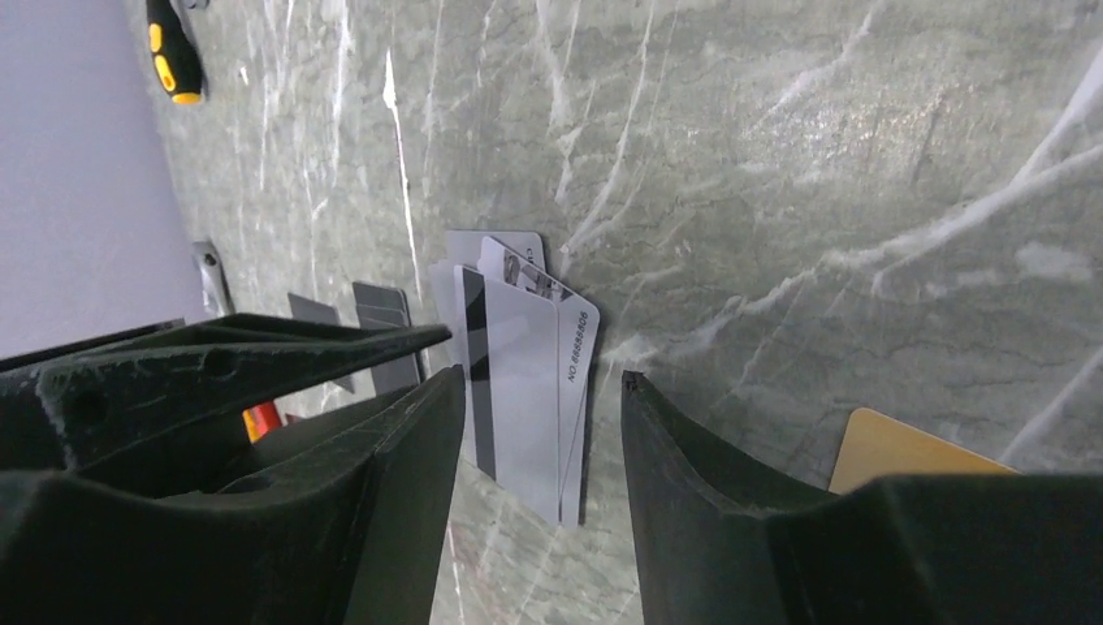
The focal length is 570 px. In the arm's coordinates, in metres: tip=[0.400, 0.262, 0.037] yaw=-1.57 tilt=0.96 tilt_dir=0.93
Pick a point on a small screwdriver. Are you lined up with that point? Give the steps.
Small screwdriver: pixel (177, 68)
Going straight down, the gripper lands at: (598, 357)
Offset right in the image ≈ -0.378 m
Offset up in the image ≈ 0.090 m
Image right, in the arm's axes = (cos(yaw), sin(yaw)) = (cos(-1.57), sin(-1.57)) = (0.001, -1.000)
Image up, in the arm's axes = (-sin(yaw), cos(yaw)) = (1.000, 0.001)
Move = offset right × image right + offset up × image up = -0.378 × (0.001, -1.000) + 0.090 × (1.000, 0.001) = (0.090, 0.378) m
New position = tip + move = (0.400, 0.262) + (0.090, 0.378) = (0.490, 0.640) m
Length of the move = √(0.090² + 0.378²) = 0.389 m
Lined up (within 0.02 m)? 0.389 ≥ 0.02, so no
